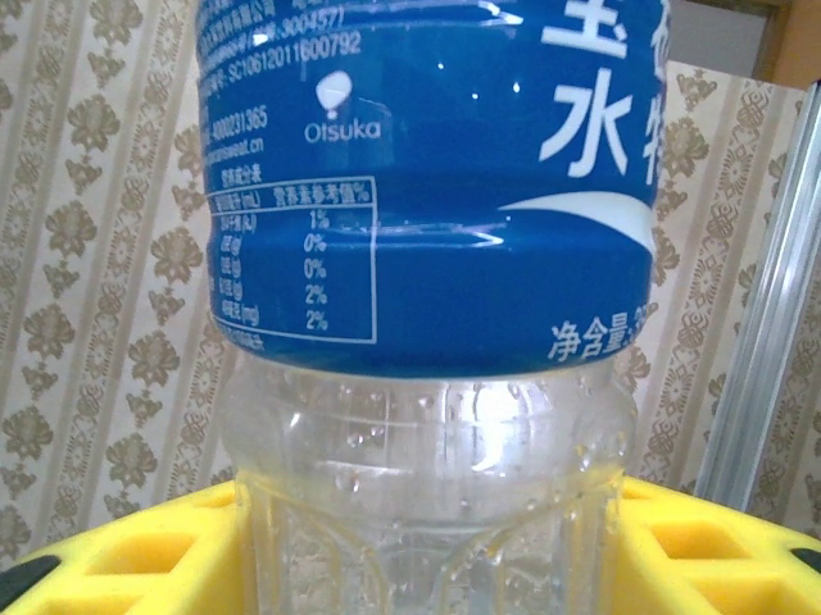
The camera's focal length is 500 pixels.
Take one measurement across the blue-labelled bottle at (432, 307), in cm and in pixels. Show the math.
Real size ≈ 6.2 cm
Edge pixels: (213, 307), (645, 307)
Size in pixels = 645 - 213 = 432 px
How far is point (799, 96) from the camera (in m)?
0.58
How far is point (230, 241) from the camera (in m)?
0.07
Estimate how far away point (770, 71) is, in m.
1.91
